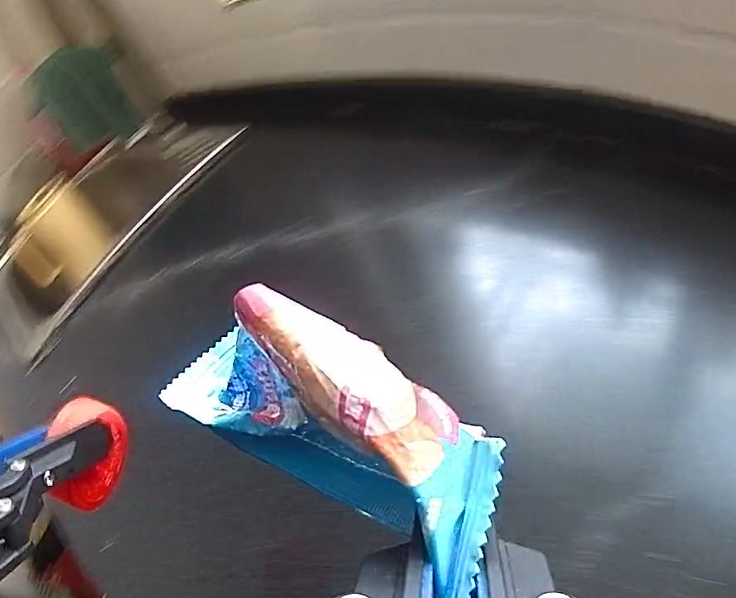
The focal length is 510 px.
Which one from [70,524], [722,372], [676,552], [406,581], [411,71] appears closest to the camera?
[406,581]

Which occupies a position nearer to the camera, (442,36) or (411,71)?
(442,36)

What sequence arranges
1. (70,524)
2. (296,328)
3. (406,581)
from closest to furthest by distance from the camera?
1. (406,581)
2. (296,328)
3. (70,524)

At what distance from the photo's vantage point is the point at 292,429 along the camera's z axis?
130mm

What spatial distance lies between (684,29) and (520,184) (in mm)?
180

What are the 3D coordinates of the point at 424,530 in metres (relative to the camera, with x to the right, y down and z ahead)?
(0.009, 0.040, 0.082)

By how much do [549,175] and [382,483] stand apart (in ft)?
1.039

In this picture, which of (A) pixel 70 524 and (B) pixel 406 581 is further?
(A) pixel 70 524

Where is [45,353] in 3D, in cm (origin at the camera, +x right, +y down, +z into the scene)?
(-37.1, 4.2, 49.1)

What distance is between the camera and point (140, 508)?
0.990 ft

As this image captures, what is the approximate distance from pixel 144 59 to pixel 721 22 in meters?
0.857

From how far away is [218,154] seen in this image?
60.8 cm

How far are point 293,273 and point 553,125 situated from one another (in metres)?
0.253

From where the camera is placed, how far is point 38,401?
439mm

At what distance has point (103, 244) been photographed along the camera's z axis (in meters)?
0.584

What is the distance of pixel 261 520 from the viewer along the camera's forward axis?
0.866ft

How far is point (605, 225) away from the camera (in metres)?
0.317

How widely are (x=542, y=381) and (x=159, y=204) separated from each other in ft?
1.632

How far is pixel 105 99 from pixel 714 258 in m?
0.796

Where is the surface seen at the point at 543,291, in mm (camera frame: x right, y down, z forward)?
(107, -7, 297)

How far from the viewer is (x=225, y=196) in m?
0.530

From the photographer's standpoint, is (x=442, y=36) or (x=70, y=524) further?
(x=442, y=36)

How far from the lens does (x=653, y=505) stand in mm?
193
